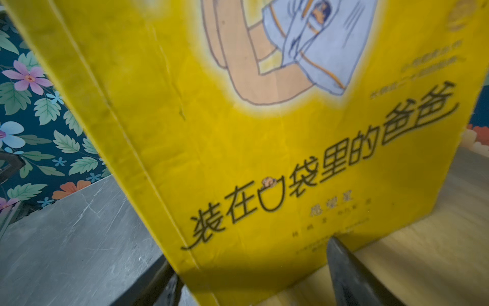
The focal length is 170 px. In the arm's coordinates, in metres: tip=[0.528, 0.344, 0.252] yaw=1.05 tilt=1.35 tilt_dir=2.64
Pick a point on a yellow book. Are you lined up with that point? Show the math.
Yellow book: pixel (274, 121)
Where the gripper would land if lowered vertically: (253, 245)
Offset right in the picture ~ 0.015 m
Offset up in the picture ~ 0.013 m
Picture right, in the arm's axes = (cos(yaw), sin(yaw)) = (cos(1.05), sin(1.05)) = (0.498, 0.867)
Picture up, in the arm's axes = (-sin(yaw), cos(yaw)) = (-0.867, 0.498)
Move = offset right * picture right + offset up * picture up = 0.015 * (0.498, 0.867) + 0.013 * (-0.867, 0.498) = (-0.004, 0.019) m
Goal = tip + move = (0.528, 0.344) + (-0.004, 0.019) = (0.524, 0.363) m
Length of the move = sqrt((-0.004)**2 + 0.019**2) = 0.019 m
Lined up (within 0.02 m)? 0.019 < 0.02, so yes
